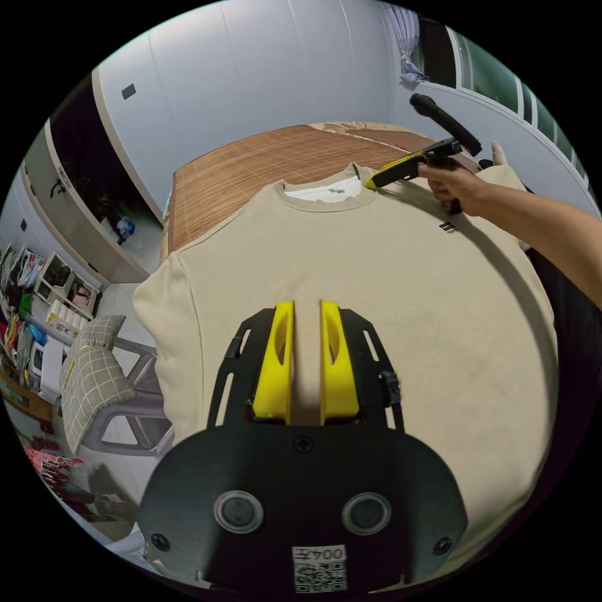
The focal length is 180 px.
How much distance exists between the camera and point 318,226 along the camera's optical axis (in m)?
0.251

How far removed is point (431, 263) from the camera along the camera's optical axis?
21.1 centimetres

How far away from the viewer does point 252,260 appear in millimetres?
225

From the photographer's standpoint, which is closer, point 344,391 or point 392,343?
point 344,391

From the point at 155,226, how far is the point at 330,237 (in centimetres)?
255.3

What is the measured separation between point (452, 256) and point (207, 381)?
37.4cm

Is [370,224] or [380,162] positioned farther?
[380,162]

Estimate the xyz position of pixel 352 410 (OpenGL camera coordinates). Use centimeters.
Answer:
(1.9, -4.2, -6.3)

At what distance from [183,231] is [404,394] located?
0.468 metres

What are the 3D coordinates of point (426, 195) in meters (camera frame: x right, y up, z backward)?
(0.269, 0.246, -0.291)

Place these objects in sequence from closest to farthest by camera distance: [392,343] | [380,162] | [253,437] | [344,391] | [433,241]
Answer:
[253,437] < [344,391] < [392,343] < [433,241] < [380,162]

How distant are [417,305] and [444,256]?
0.119 m

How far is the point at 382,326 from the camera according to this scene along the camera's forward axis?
6.85 inches

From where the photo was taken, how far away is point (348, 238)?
23.7 cm

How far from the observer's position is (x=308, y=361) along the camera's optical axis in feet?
0.532

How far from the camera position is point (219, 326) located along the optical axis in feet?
0.601

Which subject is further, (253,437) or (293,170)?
(293,170)

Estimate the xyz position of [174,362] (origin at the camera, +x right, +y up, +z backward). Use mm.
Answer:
(-153, -65, -167)

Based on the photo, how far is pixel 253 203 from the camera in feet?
0.924

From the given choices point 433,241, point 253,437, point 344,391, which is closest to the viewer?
point 253,437

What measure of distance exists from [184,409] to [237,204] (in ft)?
1.255

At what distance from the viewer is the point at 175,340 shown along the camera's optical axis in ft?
0.582

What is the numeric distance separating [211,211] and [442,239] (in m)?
0.469
